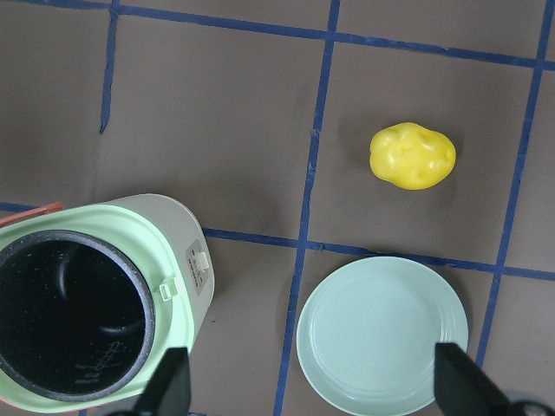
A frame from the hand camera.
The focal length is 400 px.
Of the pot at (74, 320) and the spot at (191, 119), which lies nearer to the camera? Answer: pot at (74, 320)
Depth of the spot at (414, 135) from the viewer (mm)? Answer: 419
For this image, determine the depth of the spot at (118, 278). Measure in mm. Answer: 418
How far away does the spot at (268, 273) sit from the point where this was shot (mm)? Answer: 485
